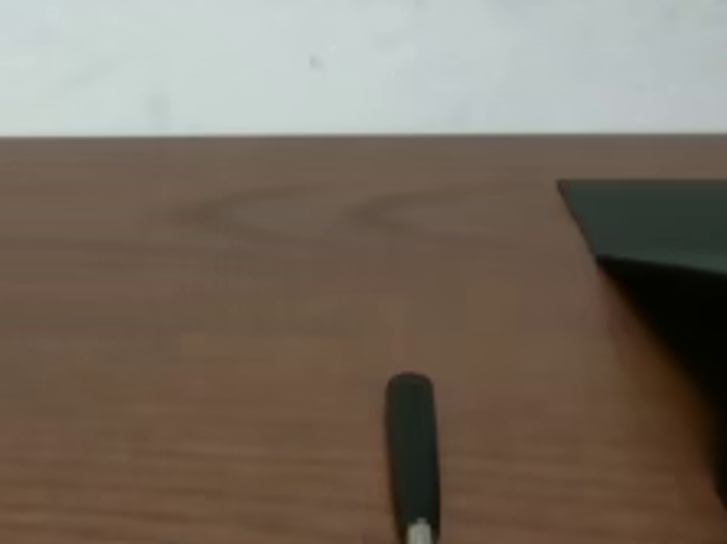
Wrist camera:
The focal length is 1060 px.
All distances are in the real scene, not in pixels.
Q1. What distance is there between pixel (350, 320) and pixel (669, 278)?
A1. 13.7 cm.

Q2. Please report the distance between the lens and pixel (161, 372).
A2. 41.0 cm.

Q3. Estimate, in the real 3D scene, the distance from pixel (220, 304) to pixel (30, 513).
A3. 14.2 cm.

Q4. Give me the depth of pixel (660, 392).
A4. 41.6 cm.

